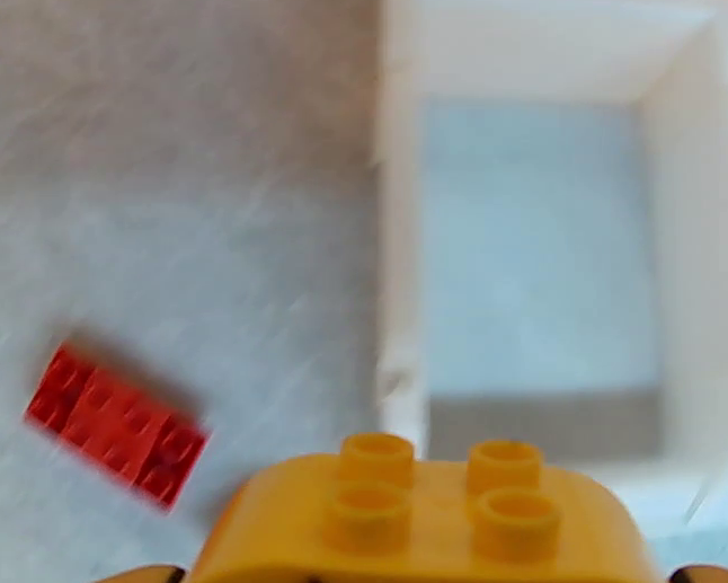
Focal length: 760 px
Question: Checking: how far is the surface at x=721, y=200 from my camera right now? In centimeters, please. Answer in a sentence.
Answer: The surface at x=721, y=200 sits about 22.3 cm away.

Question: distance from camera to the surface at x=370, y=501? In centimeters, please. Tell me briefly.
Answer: Approximately 7.3 cm.

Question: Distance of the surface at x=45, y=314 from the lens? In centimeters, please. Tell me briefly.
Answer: Roughly 27.5 cm from the viewpoint.

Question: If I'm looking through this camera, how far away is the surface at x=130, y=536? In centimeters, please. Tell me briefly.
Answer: Around 26.2 cm.

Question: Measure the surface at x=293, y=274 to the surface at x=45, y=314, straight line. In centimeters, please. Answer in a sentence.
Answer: That's roughly 9.9 cm.

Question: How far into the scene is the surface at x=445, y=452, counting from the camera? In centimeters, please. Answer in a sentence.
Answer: It's roughly 26.9 cm from the lens.

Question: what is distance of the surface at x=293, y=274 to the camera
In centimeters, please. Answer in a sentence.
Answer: The camera is 28.0 cm from the surface at x=293, y=274.

